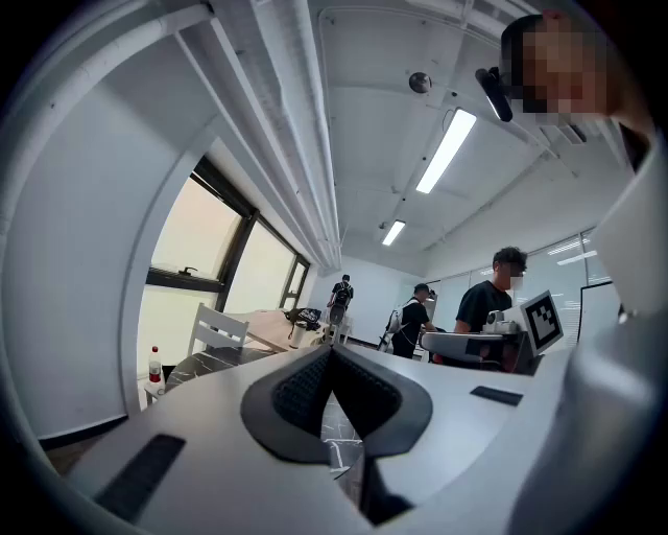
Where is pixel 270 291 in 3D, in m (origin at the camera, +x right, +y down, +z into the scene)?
(-1.051, 0.414, 2.591)

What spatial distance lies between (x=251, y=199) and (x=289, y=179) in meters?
0.443

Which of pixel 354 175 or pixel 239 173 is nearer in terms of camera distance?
pixel 239 173

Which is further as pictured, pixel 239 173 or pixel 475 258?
pixel 475 258

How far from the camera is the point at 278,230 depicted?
2.159 m

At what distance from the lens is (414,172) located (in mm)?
2196

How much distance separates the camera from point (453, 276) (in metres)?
3.163

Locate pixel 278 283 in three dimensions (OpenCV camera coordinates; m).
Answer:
(-1.001, 0.311, 2.834)

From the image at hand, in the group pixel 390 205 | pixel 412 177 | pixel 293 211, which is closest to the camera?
pixel 293 211

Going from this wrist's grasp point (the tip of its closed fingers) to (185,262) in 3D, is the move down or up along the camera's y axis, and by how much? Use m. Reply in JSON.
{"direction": "up", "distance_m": 0.087}

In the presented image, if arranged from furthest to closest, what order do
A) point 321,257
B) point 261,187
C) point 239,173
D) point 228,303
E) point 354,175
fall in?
point 321,257 → point 354,175 → point 228,303 → point 261,187 → point 239,173

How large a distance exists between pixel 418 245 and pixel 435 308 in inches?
81.00

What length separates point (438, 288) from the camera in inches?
144.21

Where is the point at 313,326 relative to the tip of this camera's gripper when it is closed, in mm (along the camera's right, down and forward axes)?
(-210, 604, 1557)

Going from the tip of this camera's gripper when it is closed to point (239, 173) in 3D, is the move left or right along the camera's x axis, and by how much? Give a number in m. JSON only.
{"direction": "left", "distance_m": 0.718}

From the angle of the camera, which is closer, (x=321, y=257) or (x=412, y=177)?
(x=412, y=177)

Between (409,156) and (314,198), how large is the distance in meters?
1.710

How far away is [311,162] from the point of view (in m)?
1.050

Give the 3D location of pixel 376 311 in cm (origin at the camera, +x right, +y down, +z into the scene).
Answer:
(129.4, 131.7, 442.2)

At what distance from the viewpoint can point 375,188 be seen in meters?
2.911

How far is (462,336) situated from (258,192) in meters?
1.543

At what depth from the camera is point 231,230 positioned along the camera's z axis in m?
1.438

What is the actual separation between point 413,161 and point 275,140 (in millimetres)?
2171

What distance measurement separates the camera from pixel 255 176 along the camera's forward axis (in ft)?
3.580

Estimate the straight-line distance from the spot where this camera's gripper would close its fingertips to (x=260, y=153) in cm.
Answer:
144.2

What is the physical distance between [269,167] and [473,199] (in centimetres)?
328.9

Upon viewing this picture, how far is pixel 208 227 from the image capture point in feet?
3.776
